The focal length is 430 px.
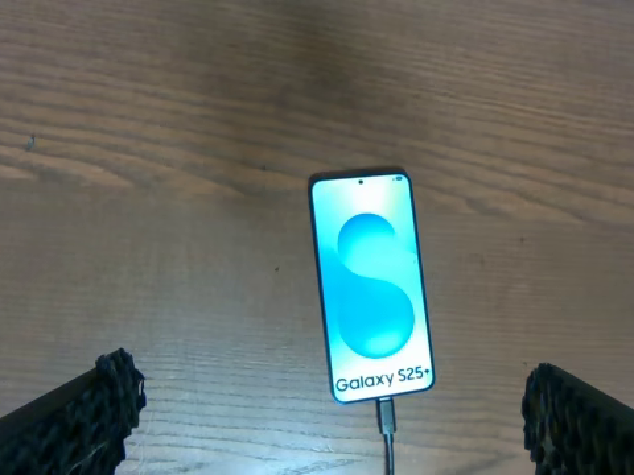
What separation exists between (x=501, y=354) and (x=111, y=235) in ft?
0.960

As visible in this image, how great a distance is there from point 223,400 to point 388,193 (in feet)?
0.601

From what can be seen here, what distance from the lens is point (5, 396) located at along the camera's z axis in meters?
0.274

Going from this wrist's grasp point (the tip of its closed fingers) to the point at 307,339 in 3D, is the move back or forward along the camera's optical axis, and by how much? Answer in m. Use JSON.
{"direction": "forward", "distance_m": 0.206}

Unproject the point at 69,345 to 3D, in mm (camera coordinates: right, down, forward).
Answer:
(-160, 70, 281)

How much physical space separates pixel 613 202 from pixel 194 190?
33.2 cm

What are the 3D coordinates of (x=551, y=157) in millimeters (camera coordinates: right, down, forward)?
(190, -65, 339)

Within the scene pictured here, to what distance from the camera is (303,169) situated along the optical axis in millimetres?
310

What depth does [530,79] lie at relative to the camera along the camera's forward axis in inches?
13.46

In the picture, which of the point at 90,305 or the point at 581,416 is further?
the point at 90,305

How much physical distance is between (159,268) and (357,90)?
191 mm

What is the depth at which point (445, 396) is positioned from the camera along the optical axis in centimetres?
31.2

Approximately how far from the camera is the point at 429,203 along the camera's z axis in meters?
0.322

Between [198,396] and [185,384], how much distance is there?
0.039 ft

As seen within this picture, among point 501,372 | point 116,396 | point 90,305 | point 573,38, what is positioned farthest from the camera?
point 573,38

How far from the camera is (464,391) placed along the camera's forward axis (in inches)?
12.37

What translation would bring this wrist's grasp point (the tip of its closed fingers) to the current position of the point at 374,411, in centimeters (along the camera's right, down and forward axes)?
(3.9, 9.0, 20.9)

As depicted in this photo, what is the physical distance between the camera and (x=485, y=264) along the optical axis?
1.063 feet

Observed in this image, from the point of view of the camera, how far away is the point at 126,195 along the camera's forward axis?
29.3 cm

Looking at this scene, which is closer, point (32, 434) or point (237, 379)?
point (32, 434)

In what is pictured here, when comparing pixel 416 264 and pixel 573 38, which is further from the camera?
pixel 573 38

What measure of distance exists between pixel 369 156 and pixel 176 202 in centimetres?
14.1

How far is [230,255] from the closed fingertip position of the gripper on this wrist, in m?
0.214

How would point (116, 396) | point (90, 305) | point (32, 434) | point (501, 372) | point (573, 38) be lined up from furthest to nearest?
point (573, 38) > point (501, 372) > point (90, 305) > point (116, 396) > point (32, 434)

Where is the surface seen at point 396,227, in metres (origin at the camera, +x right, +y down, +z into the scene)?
(0.057, -0.007, 0.307)

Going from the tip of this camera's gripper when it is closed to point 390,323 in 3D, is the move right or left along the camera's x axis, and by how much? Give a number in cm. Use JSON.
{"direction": "right", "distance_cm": 4.9}

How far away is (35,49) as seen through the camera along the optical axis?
0.957 ft
